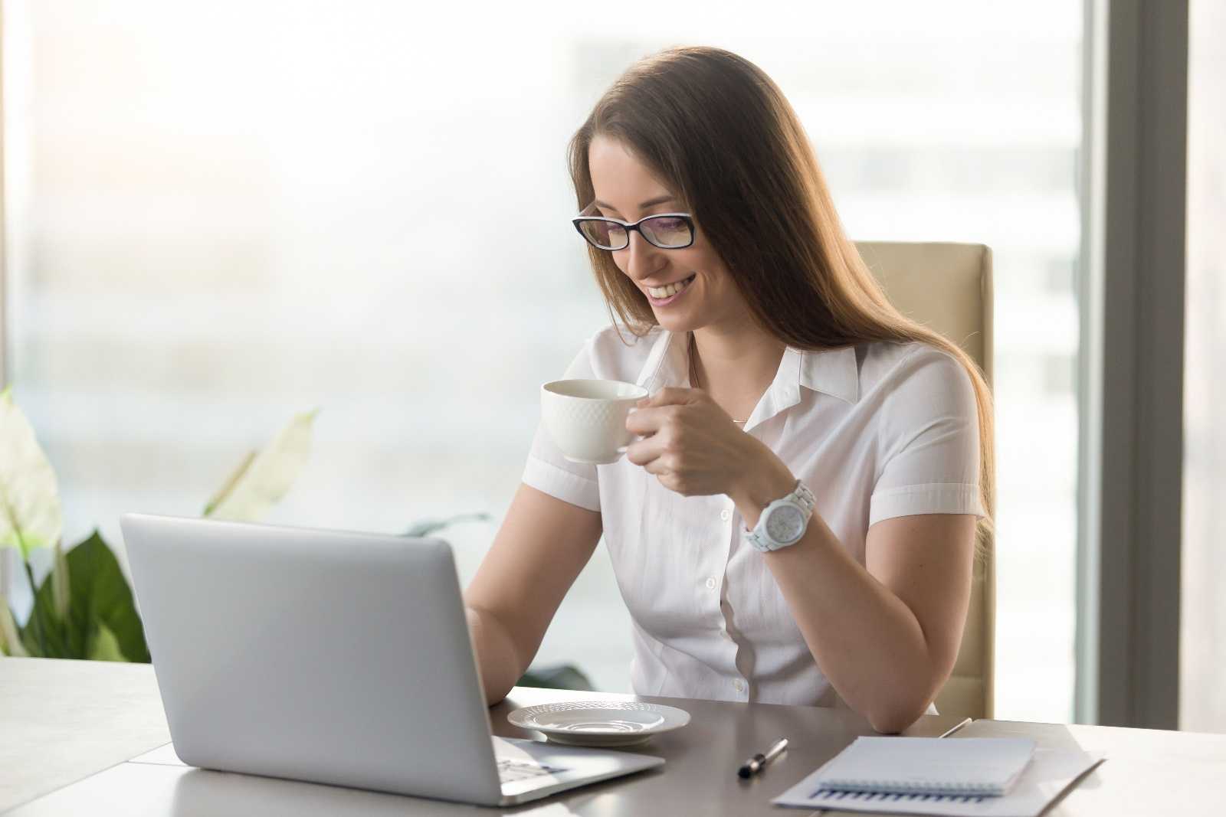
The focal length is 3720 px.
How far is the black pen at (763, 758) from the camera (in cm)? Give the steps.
Edge pixels: (738, 777), (789, 742)
Actual size across the line of sight ≈ 5.0 cm
Apparent size = √((789 − 738)² + (777 − 742)²) = 62 px
Distance = focal length × actual size ÷ apparent size = 3720 × 5.0 ÷ 62 = 300.0 cm
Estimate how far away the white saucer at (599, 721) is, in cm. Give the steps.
Edge pixels: (508, 720), (690, 720)
Actual size across the line of sight ≈ 15.5 cm
Apparent size = 690 − 508 = 182 px
Distance = focal length × actual size ÷ apparent size = 3720 × 15.5 ÷ 182 = 316.8 cm
